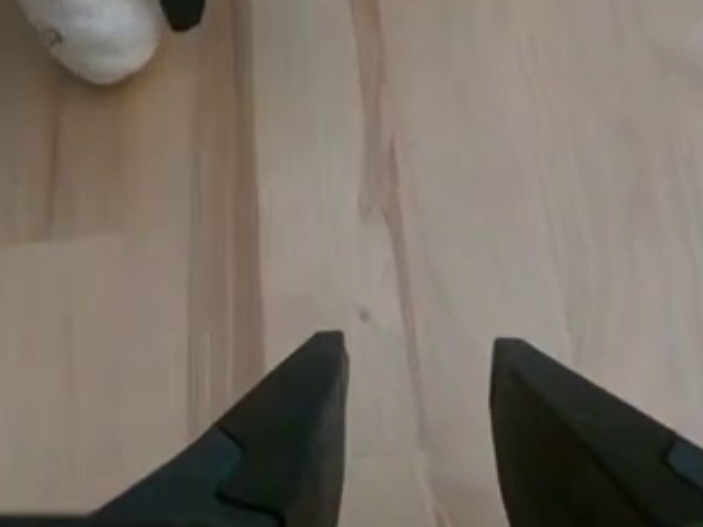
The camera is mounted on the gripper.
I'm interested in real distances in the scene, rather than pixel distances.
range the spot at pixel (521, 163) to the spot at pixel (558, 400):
17.1 cm
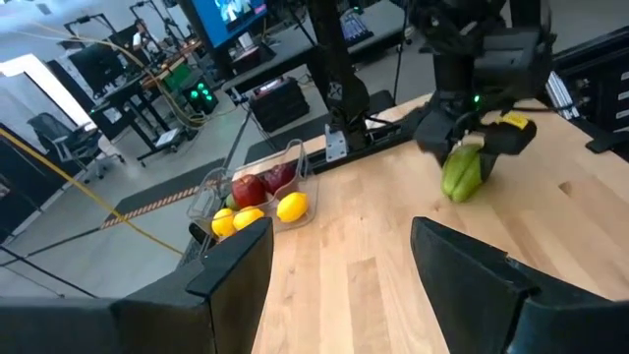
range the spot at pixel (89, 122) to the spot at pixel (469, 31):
593.4 cm
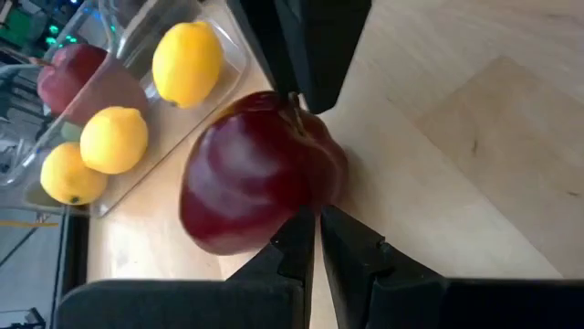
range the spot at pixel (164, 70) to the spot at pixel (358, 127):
15.2 cm
